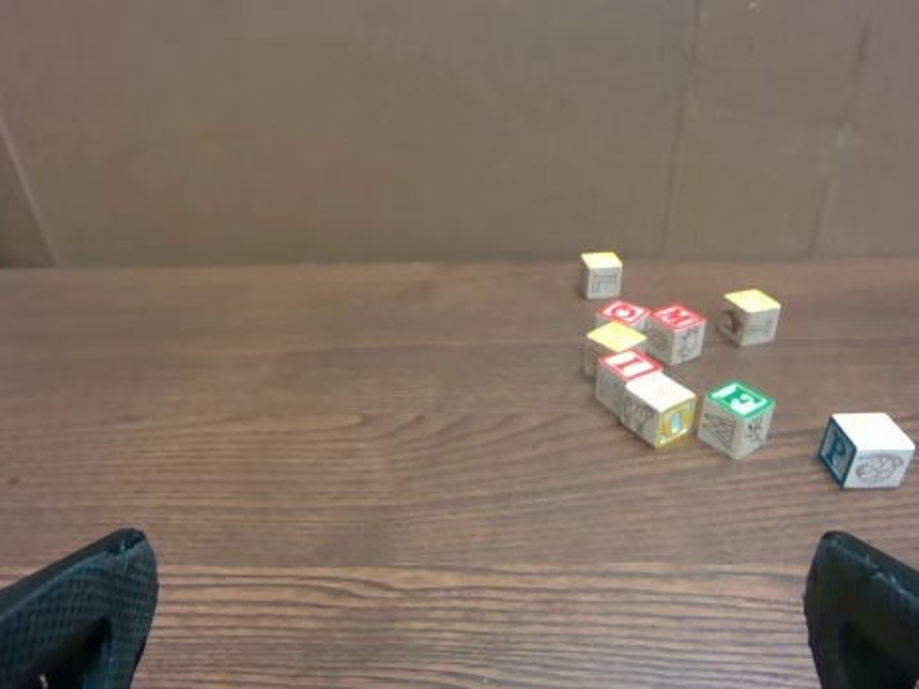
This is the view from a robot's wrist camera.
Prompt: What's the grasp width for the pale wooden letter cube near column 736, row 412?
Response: 0.041 m

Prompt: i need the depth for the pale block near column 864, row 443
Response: 0.321 m

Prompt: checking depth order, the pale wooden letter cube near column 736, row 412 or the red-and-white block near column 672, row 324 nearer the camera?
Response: the pale wooden letter cube

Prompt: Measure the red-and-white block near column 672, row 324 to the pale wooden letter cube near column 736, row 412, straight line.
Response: 0.101 m

